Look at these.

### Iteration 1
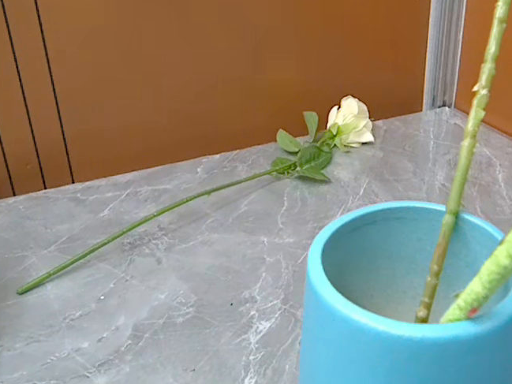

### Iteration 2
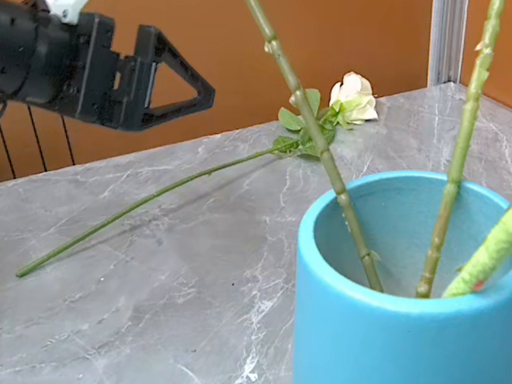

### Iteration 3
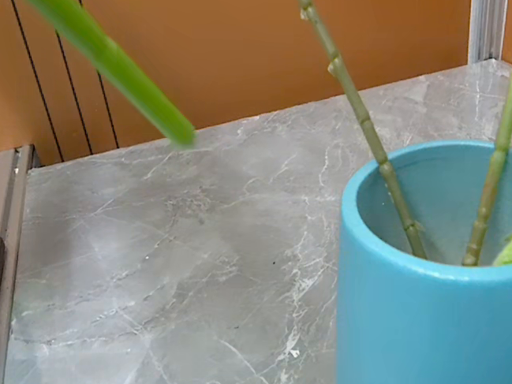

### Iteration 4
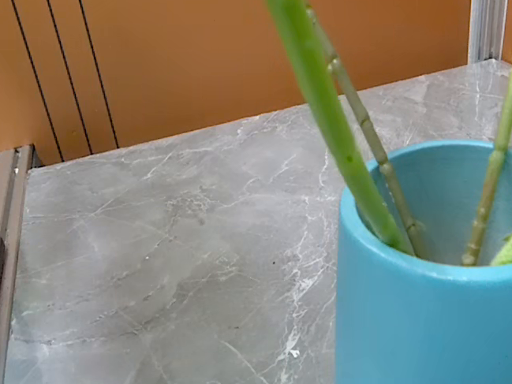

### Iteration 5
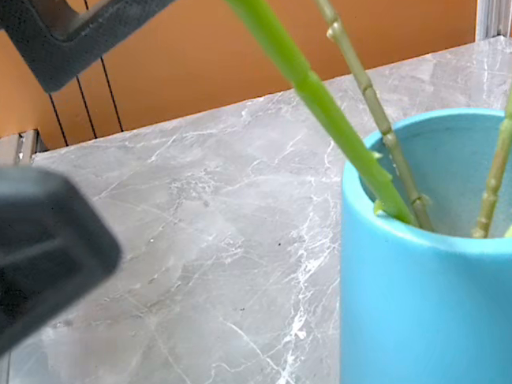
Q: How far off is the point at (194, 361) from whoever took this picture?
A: I'd estimate 38.8 centimetres.
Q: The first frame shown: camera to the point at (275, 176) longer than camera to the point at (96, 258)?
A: yep
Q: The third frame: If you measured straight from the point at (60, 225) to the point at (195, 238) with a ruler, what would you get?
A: About 15.1 centimetres.
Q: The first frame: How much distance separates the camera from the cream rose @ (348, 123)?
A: Close to 74.8 centimetres.
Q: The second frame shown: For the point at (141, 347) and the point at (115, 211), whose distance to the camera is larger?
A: My answer is the point at (115, 211).
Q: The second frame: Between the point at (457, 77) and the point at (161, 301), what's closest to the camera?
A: The point at (161, 301) is closer to the camera.
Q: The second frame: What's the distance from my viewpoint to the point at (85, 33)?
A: 36.0 centimetres from the camera.
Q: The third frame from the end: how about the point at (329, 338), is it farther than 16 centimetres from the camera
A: yep
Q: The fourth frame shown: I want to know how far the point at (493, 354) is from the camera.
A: That's 12.5 centimetres.
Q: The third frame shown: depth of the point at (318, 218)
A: Looks like 52.6 centimetres.
